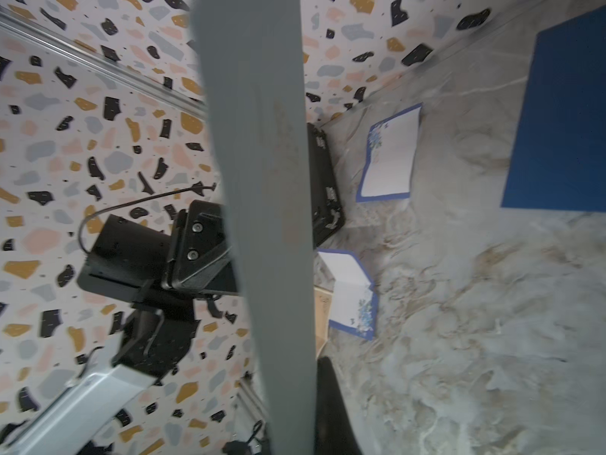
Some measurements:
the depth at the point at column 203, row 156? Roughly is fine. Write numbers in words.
Eighty centimetres

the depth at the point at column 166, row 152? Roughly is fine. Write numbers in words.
Seventy-five centimetres

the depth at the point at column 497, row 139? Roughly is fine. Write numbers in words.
Thirty-three centimetres

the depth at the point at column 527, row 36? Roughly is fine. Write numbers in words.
Thirty-two centimetres

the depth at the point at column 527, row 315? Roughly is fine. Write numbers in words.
Twenty-six centimetres

